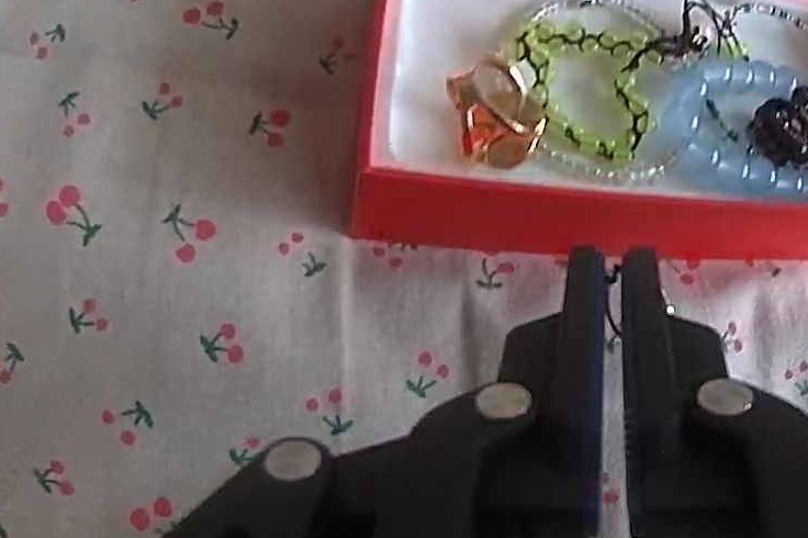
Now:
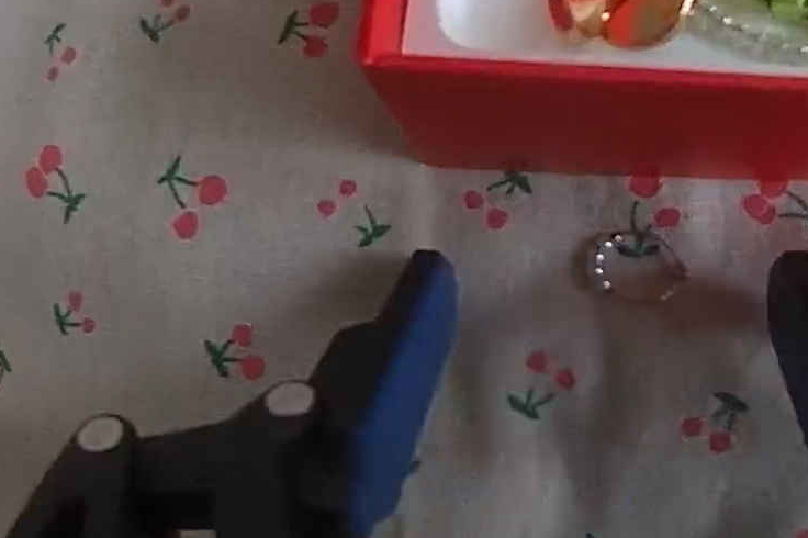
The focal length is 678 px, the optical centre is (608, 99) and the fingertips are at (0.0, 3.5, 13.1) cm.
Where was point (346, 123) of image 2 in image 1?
[298, 195]
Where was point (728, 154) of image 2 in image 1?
[551, 236]
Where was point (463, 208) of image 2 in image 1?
[372, 255]
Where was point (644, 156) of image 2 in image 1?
[505, 236]
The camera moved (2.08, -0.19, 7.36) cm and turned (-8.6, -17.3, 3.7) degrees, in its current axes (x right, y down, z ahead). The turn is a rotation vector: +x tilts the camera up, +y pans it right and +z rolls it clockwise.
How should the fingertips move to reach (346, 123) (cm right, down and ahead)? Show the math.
Match in image 1: (298, 195)
Lens distortion: too large to triangulate
Depth ~ 12.5 cm
Right of the camera ~ -5.1 cm
Down from the camera ~ 0.5 cm
From the fingertips = (right, down, depth) - fingertips = (-5.1, 0.5, 12.5) - (0.0, 3.5, 13.1) = (-5.1, -3.0, -0.6) cm
Between the fingers? no
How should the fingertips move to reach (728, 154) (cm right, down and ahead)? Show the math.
Match in image 1: (551, 236)
Lens distortion: too large to triangulate
Depth ~ 11.1 cm
Right of the camera = (x - centre x) * depth / focal length = (728 - 608) * 11.1 / 678 = 2.0 cm
Down from the camera = (y - centre y) * depth / focal length = (154 - 99) * 11.1 / 678 = 0.9 cm
From the fingertips = (right, down, depth) - fingertips = (2.0, 0.9, 11.1) - (0.0, 3.5, 13.1) = (2.0, -2.6, -2.0) cm
Between the fingers? no
